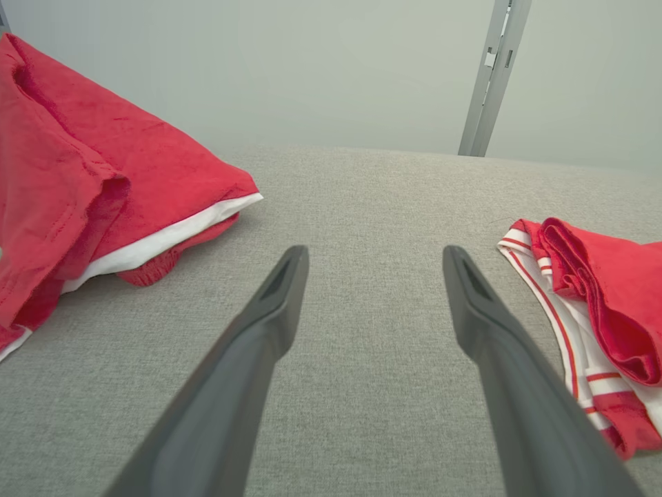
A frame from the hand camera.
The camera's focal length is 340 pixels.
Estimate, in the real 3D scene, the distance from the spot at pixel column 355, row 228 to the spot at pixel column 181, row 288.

15.2 centimetres

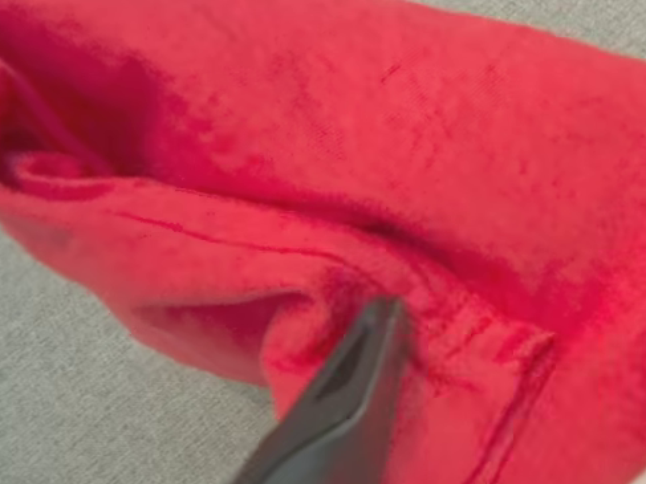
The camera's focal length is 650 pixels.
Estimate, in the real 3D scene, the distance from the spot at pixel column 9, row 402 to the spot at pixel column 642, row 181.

22.6 centimetres

